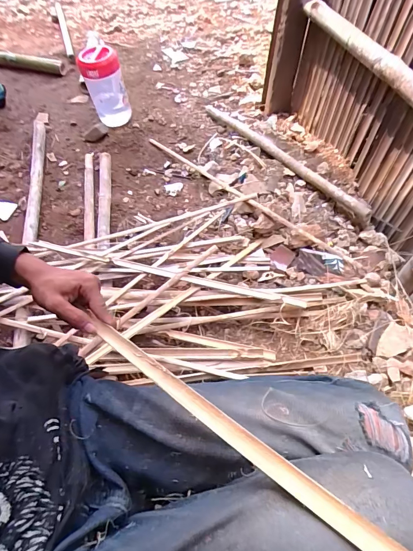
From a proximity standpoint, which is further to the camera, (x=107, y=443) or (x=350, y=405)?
(x=107, y=443)

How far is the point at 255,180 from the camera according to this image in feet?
3.92

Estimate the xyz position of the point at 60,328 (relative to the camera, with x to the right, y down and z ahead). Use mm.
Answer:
(-374, 136, 888)

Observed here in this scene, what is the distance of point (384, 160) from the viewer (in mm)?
1034

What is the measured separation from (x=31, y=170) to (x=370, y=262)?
3.923ft

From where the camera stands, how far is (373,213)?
1.10 meters

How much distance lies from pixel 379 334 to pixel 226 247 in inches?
19.32

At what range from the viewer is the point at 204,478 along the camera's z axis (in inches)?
15.94

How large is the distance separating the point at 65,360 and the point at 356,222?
914mm

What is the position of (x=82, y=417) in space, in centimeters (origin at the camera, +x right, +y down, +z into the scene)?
(-16.1, 18.4, 44.9)

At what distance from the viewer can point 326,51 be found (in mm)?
1163

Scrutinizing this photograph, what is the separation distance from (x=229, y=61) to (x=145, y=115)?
654 millimetres

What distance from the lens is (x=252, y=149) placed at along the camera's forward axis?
1.33 meters

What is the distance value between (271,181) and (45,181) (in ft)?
2.73

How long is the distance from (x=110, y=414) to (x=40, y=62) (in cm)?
216.2

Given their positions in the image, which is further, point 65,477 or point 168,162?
point 168,162

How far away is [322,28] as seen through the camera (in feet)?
3.82

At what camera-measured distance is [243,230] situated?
111.4 cm

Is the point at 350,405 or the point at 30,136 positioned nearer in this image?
the point at 350,405

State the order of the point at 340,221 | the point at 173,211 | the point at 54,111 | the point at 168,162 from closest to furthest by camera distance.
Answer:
the point at 340,221 → the point at 173,211 → the point at 168,162 → the point at 54,111

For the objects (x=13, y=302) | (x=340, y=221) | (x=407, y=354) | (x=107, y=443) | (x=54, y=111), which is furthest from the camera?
(x=54, y=111)

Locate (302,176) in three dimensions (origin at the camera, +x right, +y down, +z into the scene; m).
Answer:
(0.327, -0.336, 1.178)

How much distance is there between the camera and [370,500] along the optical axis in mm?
293
